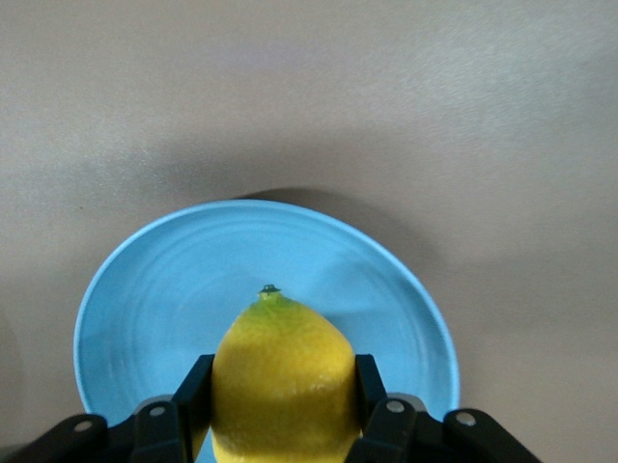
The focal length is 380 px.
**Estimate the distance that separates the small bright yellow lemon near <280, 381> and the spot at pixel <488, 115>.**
146 mm

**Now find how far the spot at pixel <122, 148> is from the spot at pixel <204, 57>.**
64 mm

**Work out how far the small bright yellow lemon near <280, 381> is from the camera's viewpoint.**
127 mm

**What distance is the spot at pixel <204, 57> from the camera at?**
177 mm

